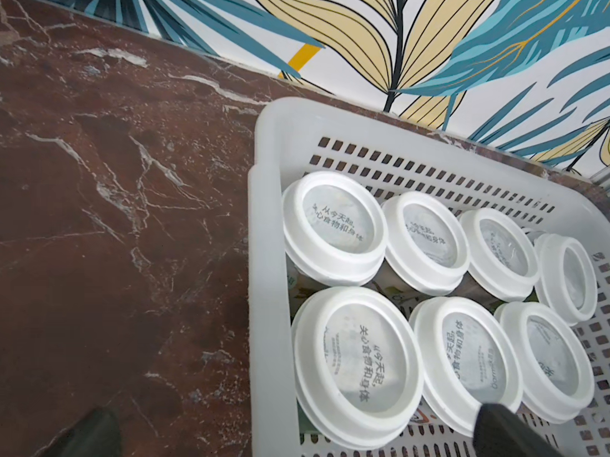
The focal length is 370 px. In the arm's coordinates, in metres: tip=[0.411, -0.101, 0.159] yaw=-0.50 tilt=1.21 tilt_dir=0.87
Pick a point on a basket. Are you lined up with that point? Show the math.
Basket: pixel (272, 126)
Spot straight below the gripper: (243, 446)
Gap right in the image ≈ 0.001 m
Gap up in the image ≈ 0.145 m
Image right, in the arm's axes = (cos(yaw), sin(yaw)) = (cos(-0.50), sin(-0.50)) = (0.878, -0.479)
Image up, in the arm's axes = (-sin(yaw), cos(yaw)) = (0.479, 0.878)
Move = gap right * image right + gap up * image up = 0.001 * (0.878, -0.479) + 0.145 * (0.479, 0.878) = (0.070, 0.127) m
Target = tip + move = (0.411, -0.101) + (0.070, 0.127) = (0.481, 0.026) m
Distance to move = sqrt(0.070^2 + 0.127^2) = 0.145 m
Lined up (within 0.02 m)? 0.145 >= 0.02, so no
